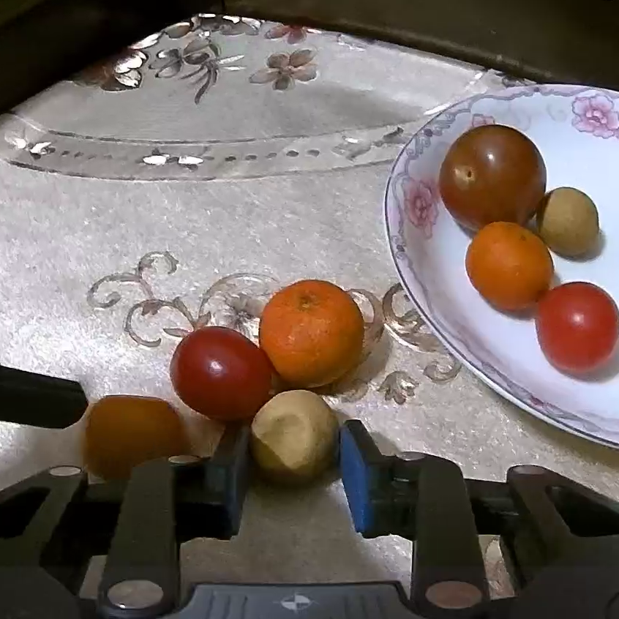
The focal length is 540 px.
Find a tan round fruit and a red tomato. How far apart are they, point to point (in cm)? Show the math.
Tan round fruit: at (294, 429), depth ≈ 13.4 cm
Red tomato: at (579, 320), depth ≈ 14.9 cm
Gap in the image plane ≈ 9.0 cm
Depth gap = 14.9 - 13.4 = 1.5 cm
Total distance = sqrt(gap in the image plane^2 + depth gap^2) = sqrt(9.0^2 + 1.5^2) = 9.1 cm
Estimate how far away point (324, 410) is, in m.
0.138
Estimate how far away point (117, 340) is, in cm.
20.6
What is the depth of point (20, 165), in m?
0.284
